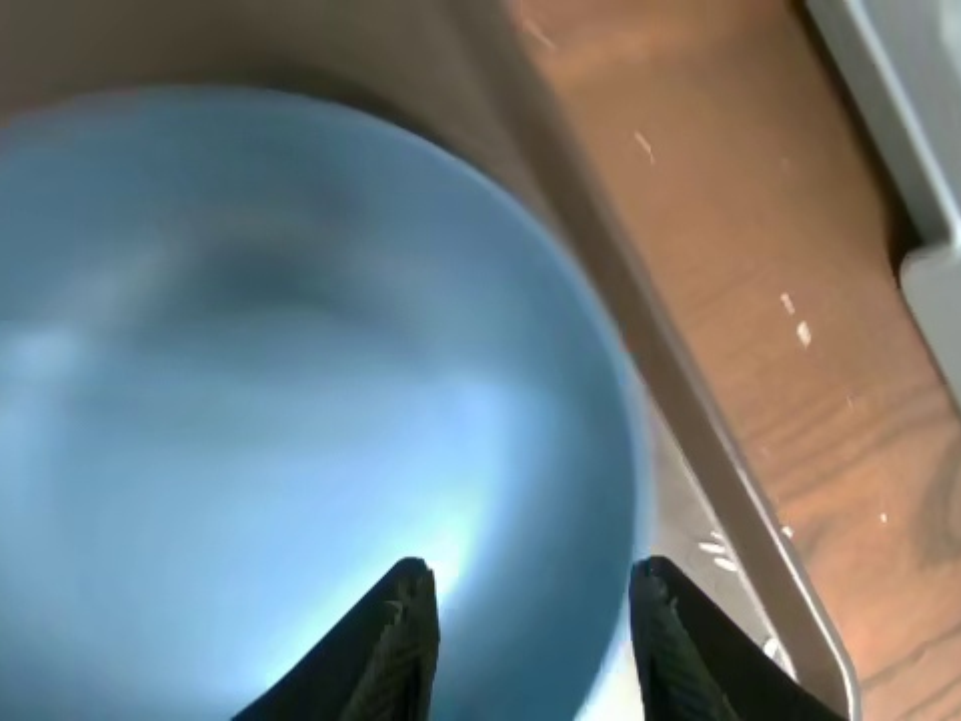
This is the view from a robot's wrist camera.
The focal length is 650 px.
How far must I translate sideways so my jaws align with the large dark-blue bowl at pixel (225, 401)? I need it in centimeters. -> left 9.1 centimeters
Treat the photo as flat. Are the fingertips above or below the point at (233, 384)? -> below
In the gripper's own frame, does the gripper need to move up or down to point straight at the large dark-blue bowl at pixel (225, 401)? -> down
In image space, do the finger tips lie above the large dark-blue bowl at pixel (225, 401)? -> no
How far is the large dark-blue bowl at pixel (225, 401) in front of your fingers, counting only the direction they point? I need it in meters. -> 0.101 meters
